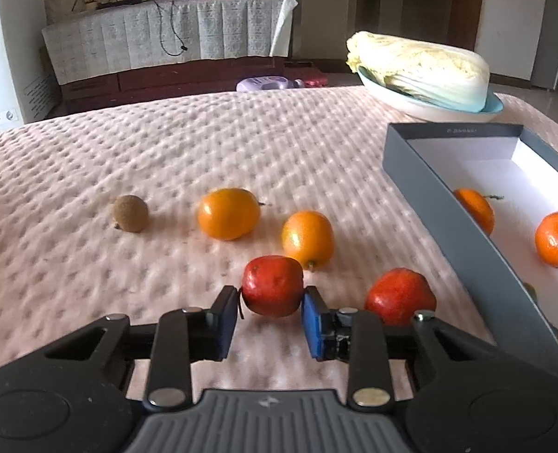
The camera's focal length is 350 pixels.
(1) Estimate depth: the surface at (154, 10). Tell me briefly.
Solution: About 126cm.
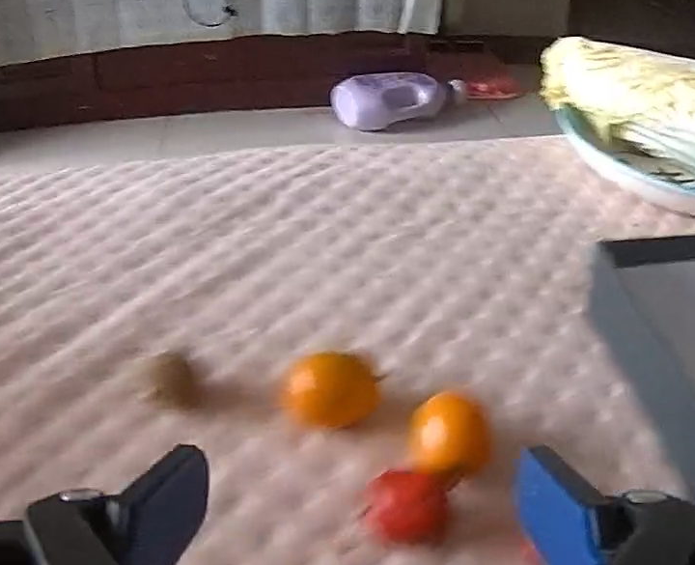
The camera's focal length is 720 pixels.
(2) Estimate depth: the surface at (80, 349). Tell me briefly.
Solution: About 33cm.
